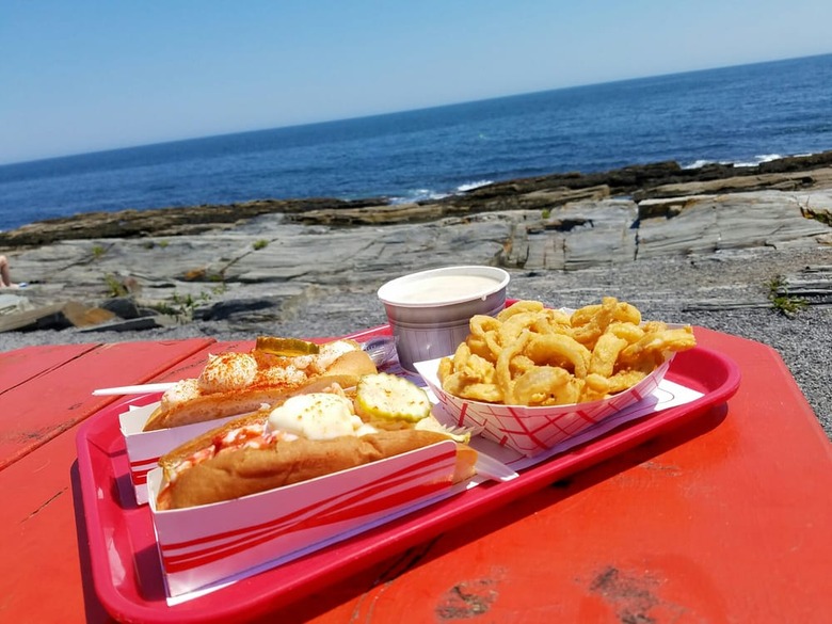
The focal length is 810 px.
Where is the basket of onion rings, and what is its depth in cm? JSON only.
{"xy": [553, 369], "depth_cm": 47.8}
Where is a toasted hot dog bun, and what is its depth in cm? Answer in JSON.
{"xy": [291, 464], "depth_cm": 41.4}
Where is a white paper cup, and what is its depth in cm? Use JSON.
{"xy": [440, 308], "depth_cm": 60.9}
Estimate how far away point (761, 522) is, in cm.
41.6
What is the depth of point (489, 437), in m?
0.50
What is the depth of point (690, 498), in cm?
44.1
